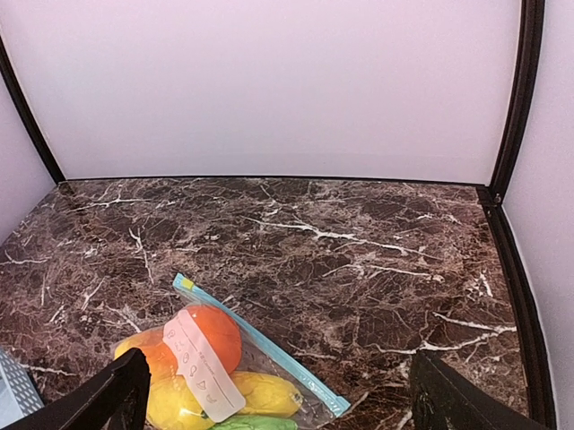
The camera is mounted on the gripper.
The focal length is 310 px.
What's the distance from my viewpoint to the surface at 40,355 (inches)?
13.7 inches
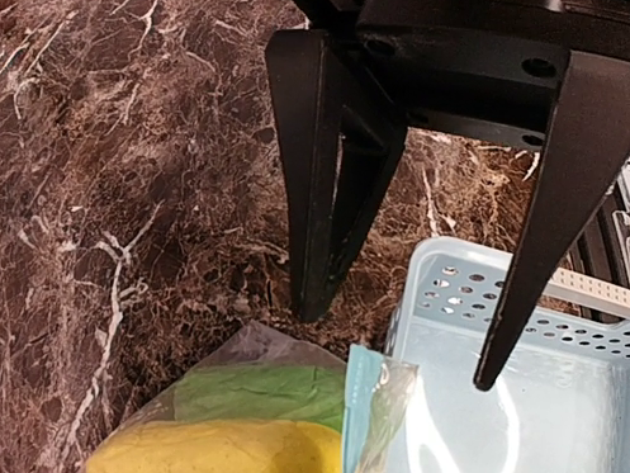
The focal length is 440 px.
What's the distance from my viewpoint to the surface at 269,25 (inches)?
15.4 inches
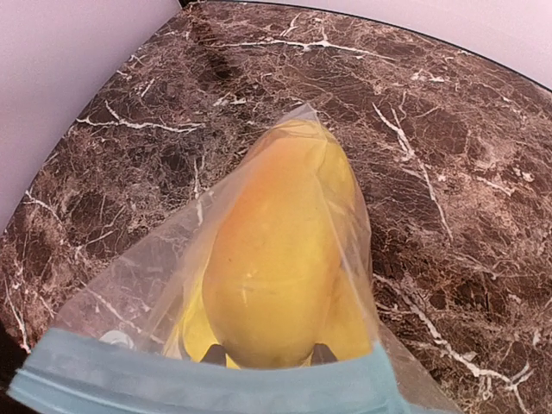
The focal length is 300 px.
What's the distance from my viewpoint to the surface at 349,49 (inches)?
13.8 inches
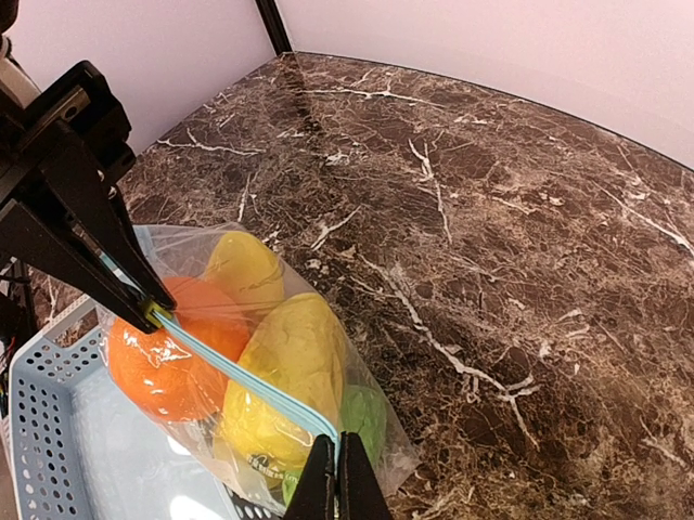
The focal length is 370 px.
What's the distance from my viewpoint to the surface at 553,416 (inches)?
8.8 inches
